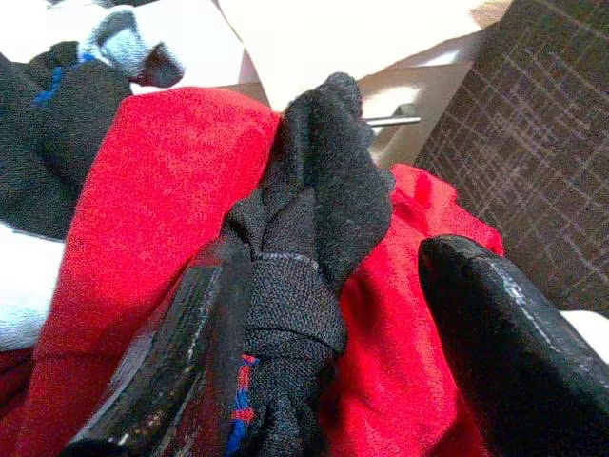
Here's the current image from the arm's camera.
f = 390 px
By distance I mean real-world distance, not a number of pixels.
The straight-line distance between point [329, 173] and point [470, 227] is 14.4 cm.
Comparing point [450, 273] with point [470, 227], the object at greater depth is point [470, 227].
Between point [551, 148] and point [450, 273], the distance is 25.0 cm.
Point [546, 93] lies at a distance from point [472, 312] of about 27.4 cm.
